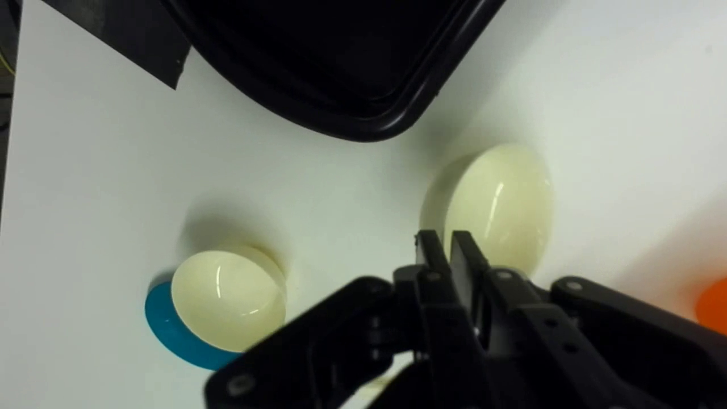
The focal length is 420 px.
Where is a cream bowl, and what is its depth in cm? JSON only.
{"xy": [502, 198], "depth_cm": 24.1}
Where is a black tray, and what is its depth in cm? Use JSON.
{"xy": [363, 128], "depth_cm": 21.5}
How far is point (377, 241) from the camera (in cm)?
27.9
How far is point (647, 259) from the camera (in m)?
0.25
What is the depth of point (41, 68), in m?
0.27
